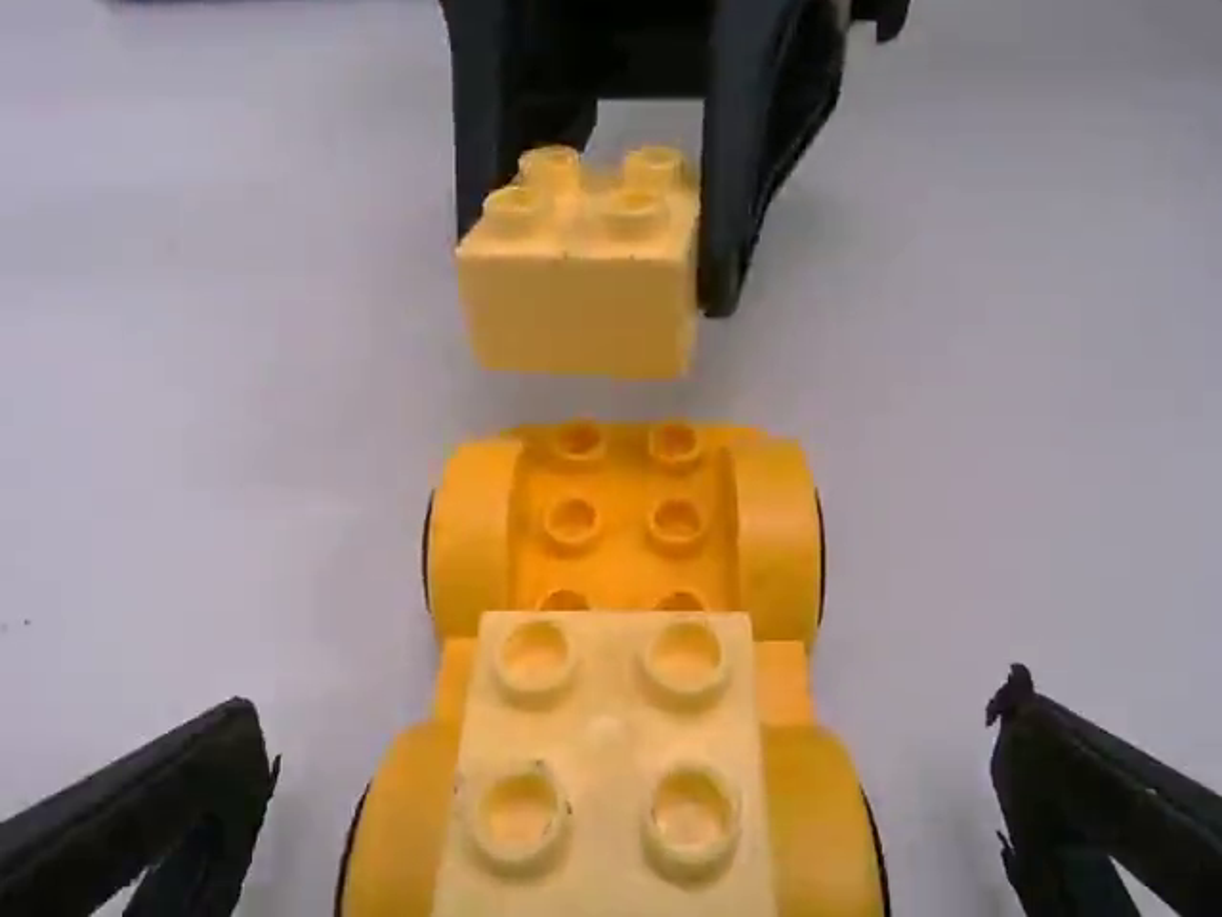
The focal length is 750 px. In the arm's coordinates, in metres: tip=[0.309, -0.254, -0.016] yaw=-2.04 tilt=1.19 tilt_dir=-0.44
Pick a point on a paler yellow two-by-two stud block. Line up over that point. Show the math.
Paler yellow two-by-two stud block: pixel (610, 767)
Going straight down, the gripper lands at: (631, 736)
Offset right in the picture ≈ -0.001 m
Offset up in the picture ≈ -0.009 m
Picture right, in the arm's axes = (cos(yaw), sin(yaw)) = (cos(-2.04), sin(-2.04)) = (-0.452, -0.892)
Picture up, in the arm's axes = (-sin(yaw), cos(yaw)) = (0.892, -0.452)
Move = offset right × picture right + offset up × picture up = -0.001 × (-0.452, -0.892) + (-0.009) × (0.892, -0.452) = (-0.008, 0.005) m
New position = tip + move = (0.309, -0.254) + (-0.008, 0.005) = (0.301, -0.249) m
Length of the move = √((-0.008)² + 0.005²) = 0.009 m
Lined up before the move (within 0.02 m)? 0.009 < 0.02, so yes
